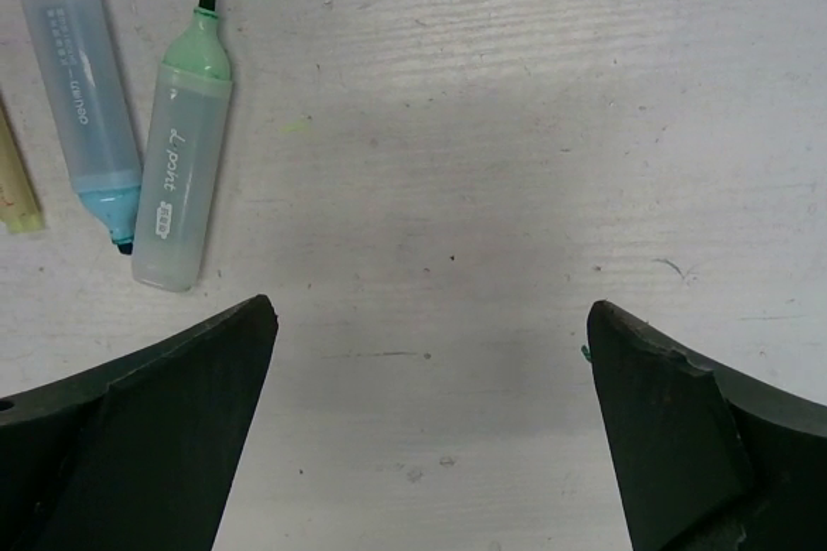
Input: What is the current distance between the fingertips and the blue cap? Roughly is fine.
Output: 12 cm, roughly.
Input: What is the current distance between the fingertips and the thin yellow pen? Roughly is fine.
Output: 16 cm, roughly.
